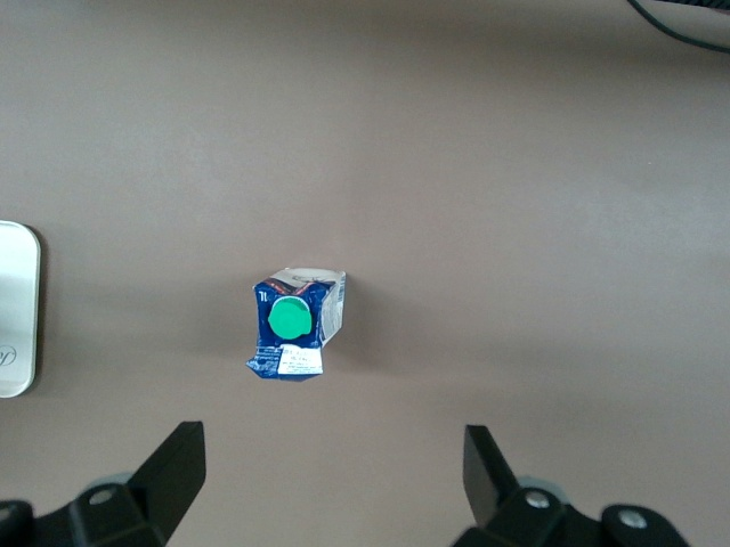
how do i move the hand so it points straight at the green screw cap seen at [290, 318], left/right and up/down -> 48 mm left, 5 mm up
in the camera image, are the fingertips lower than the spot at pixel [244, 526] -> no
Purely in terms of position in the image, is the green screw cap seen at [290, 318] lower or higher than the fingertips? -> higher
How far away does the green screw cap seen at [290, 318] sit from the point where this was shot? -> 344 mm
